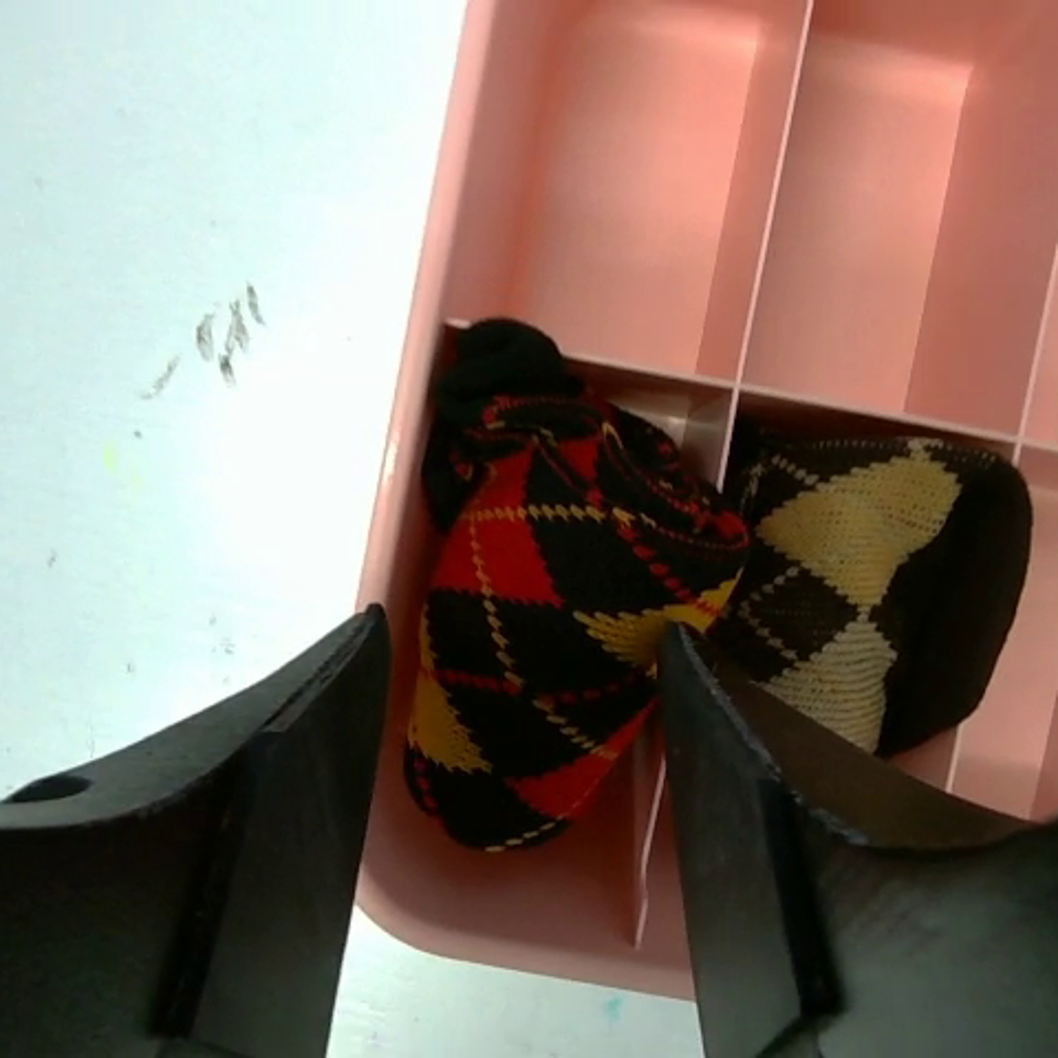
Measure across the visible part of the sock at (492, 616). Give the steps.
Actual span: about 7.9 cm
Opposite edges: (407, 742), (630, 414)
Span in pixels = sqrt((630 - 407)^2 + (742 - 414)^2) = 397 px
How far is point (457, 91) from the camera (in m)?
0.158
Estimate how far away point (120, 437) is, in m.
0.242
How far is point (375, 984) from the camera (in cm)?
24.9
